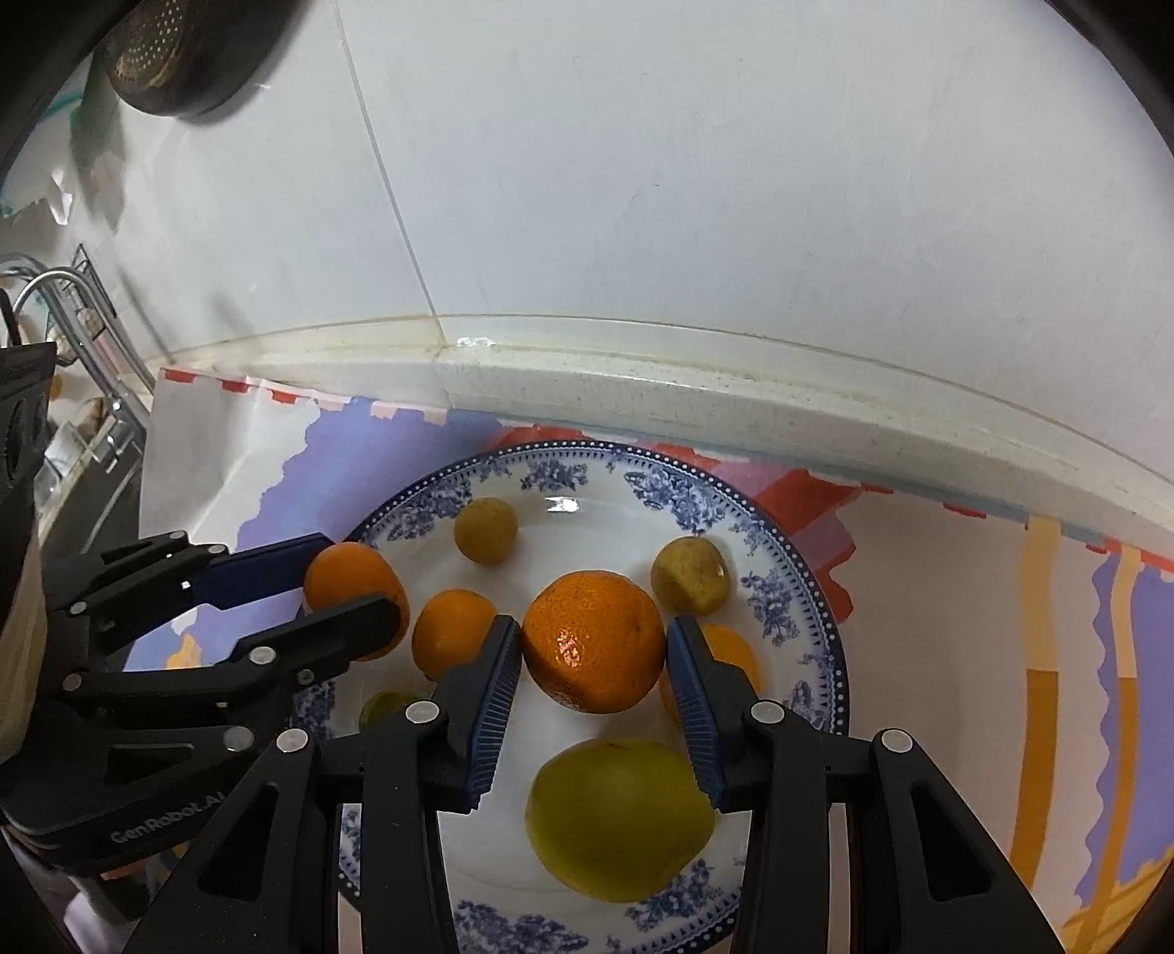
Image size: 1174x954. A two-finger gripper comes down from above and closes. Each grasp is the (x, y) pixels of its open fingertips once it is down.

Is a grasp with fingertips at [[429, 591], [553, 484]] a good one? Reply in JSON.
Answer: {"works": true}

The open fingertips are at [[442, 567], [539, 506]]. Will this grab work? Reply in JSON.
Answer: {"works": true}

